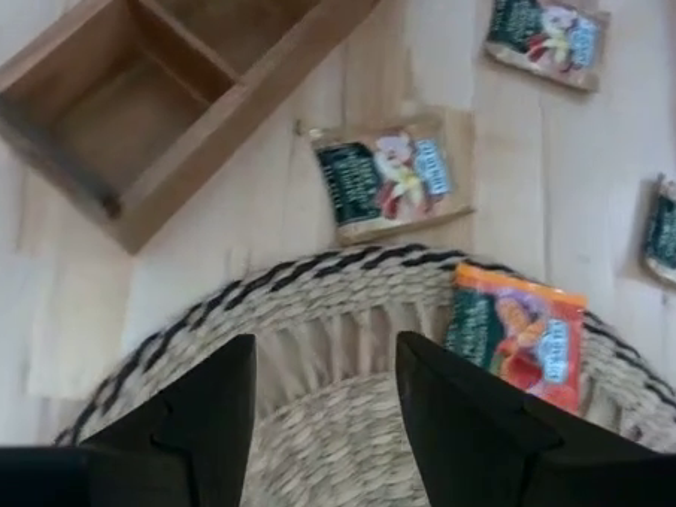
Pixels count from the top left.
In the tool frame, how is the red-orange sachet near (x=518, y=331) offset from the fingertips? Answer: right by 10.6 centimetres, down by 5.5 centimetres and forward by 12.1 centimetres
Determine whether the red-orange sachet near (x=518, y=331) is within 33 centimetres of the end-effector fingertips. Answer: yes
